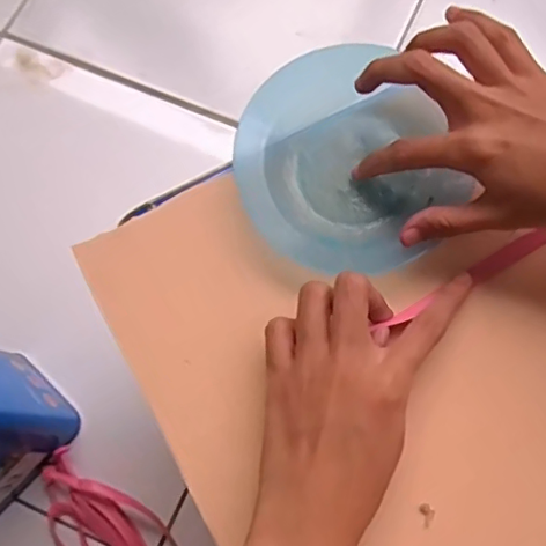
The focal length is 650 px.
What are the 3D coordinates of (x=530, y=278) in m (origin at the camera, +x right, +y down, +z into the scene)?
(0.140, 0.003, 0.338)

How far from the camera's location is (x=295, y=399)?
0.313m

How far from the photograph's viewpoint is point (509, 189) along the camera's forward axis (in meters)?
0.291

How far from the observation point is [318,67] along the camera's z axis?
1.195 ft

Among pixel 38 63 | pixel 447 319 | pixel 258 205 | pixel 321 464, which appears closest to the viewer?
pixel 321 464

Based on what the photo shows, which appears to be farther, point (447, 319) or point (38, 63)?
point (38, 63)

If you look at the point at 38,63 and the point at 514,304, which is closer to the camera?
the point at 514,304

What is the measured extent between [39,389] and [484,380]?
397 millimetres

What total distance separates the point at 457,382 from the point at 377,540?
0.088m

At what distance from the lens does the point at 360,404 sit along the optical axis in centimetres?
29.7

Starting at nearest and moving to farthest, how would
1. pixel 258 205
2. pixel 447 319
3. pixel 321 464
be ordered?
pixel 321 464 < pixel 447 319 < pixel 258 205

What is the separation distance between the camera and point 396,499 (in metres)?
0.323

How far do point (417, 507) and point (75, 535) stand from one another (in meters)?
0.363

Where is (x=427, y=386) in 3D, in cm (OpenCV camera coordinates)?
(8.1, 5.9, 33.2)

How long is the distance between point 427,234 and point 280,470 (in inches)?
5.32

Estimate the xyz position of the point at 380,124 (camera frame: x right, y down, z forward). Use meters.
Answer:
(0.061, -0.084, 0.364)

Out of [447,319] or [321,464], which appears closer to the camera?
[321,464]

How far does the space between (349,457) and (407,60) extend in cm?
18.7

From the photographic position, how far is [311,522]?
283 millimetres

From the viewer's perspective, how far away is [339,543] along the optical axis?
0.935 ft

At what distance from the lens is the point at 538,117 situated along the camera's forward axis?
0.287 m

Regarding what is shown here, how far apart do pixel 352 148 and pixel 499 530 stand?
0.710 ft

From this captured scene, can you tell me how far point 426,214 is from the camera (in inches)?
12.71
